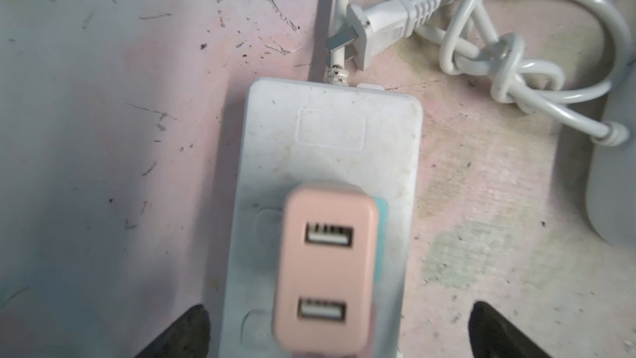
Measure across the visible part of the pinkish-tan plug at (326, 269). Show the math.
Real size ≈ 2.5 cm
Edge pixels: (278, 265), (373, 273)
Size in the image = √((373 - 278)² + (273 - 265)²) = 95 px
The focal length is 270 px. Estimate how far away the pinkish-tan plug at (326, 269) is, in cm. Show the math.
Depth = focal length · real size / size in the image = 270 · 2.5 / 95 = 7.1 cm
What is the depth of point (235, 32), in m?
0.14
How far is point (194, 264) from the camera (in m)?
0.14
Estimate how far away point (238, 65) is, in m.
0.14
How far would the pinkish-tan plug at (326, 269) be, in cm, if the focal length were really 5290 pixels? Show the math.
Depth = focal length · real size / size in the image = 5290 · 2.5 / 95 = 139.2 cm
